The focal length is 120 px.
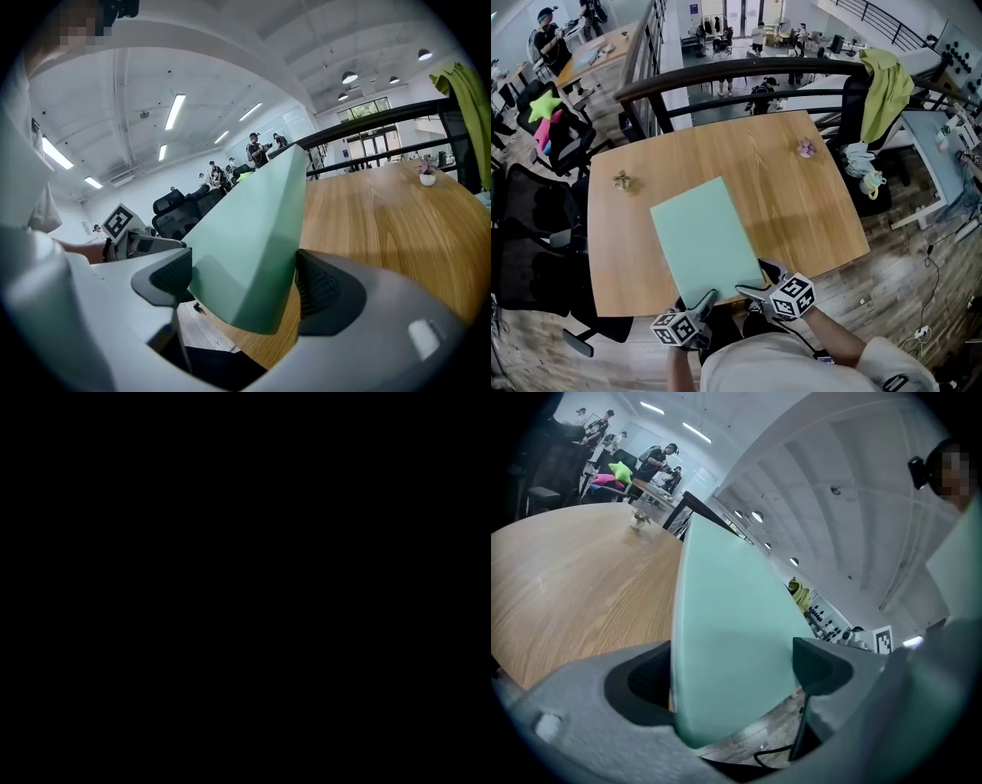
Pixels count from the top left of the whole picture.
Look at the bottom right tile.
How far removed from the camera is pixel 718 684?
0.052 metres

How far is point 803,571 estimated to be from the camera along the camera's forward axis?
19.449ft

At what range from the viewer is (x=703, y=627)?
71 millimetres

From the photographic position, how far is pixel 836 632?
14.637 ft

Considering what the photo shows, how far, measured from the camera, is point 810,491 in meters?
2.539

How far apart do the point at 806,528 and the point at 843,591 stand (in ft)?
11.213

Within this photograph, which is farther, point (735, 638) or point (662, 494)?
point (662, 494)

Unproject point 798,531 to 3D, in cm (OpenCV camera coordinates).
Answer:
(284.0, -242.0, 469.5)

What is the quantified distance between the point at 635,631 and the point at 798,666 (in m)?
0.244

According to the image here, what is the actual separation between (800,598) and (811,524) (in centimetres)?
423.4

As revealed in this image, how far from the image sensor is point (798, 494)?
9.615 ft

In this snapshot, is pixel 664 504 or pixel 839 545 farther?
pixel 839 545

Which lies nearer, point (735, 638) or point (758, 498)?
point (735, 638)

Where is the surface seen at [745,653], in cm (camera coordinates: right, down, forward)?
(0.7, 5.0, 7.6)

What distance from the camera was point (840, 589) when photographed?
4461 mm

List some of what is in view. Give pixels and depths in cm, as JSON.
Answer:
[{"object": "sheet", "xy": [721, 622], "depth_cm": 8.2}]

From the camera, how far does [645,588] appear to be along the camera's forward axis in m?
0.240

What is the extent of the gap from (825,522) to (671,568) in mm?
4716
